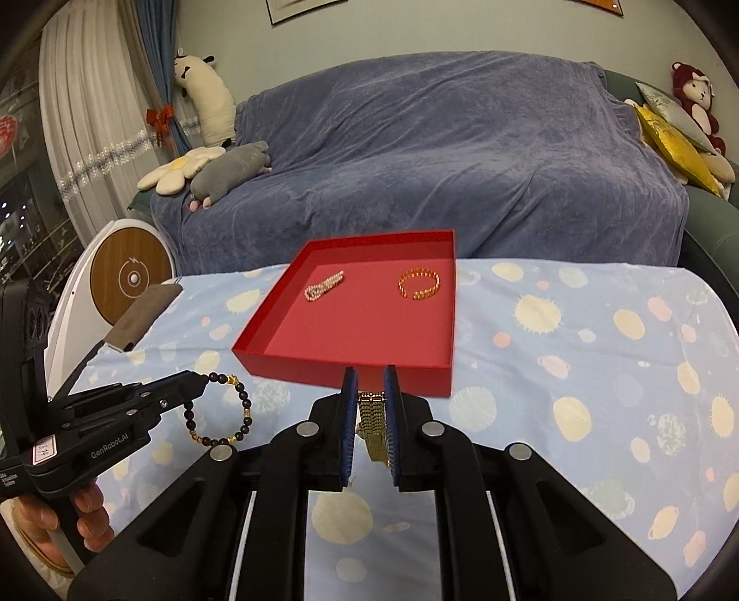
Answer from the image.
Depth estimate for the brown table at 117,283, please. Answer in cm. No brown table in this image.
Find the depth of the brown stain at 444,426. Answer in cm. Brown stain not found.
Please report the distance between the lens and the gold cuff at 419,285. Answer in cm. 39.1
